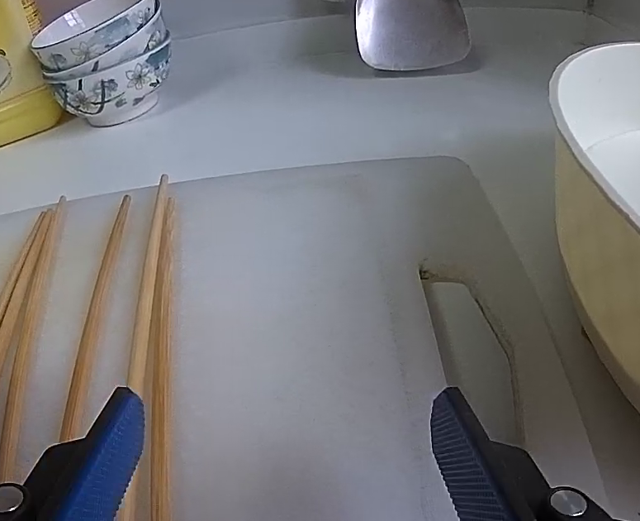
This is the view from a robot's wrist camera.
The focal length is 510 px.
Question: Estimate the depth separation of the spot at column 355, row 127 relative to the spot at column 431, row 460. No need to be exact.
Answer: 19 cm.

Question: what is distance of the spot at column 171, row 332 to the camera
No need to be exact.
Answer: 20 cm.

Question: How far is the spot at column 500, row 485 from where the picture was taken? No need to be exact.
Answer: 8 cm.

